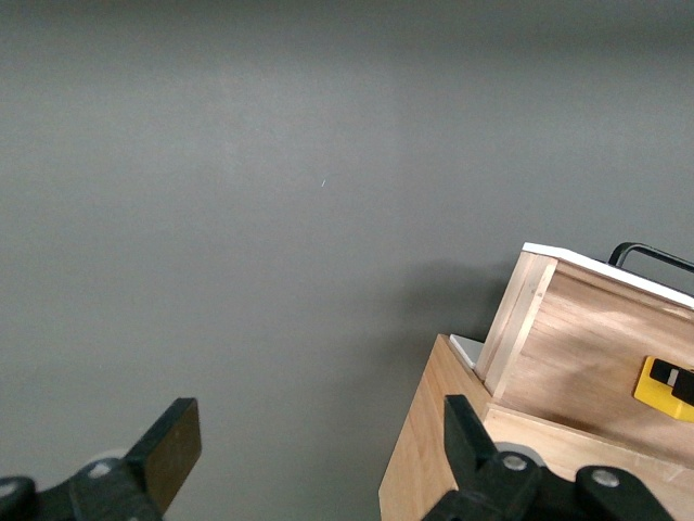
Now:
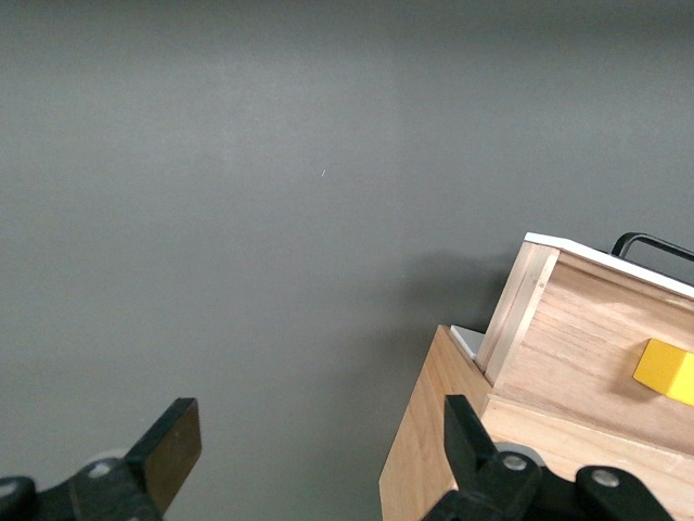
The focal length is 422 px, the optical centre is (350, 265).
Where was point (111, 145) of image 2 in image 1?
[113, 156]
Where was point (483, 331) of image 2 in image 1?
[482, 340]
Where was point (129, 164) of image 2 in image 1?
[131, 174]
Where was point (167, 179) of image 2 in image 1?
[168, 189]
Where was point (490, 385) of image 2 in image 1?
[490, 394]
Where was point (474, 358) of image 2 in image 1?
[473, 367]
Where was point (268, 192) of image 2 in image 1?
[268, 202]
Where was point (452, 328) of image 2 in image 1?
[451, 337]
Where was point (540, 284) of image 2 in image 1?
[539, 294]
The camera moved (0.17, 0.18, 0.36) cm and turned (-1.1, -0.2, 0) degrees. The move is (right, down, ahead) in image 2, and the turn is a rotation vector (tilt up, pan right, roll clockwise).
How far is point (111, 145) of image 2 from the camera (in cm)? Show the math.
Same point in image 1: (113, 156)
Lens distortion: small
With the camera's turn undone = (113, 156) rotated by (1.1, 0.2, 0) degrees = (114, 148)
Shift in x = 114 - 111 = 3 px, too small to triangulate
Estimated depth ≈ 52.6 cm
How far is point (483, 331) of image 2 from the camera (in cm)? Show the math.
Same point in image 1: (482, 340)
Lens distortion: small
With the camera's turn undone = (482, 340) rotated by (1.1, 0.2, 0) degrees = (483, 332)
Shift in y = 332 - 331 = 1 px, too small to triangulate
Estimated depth ≈ 57.8 cm
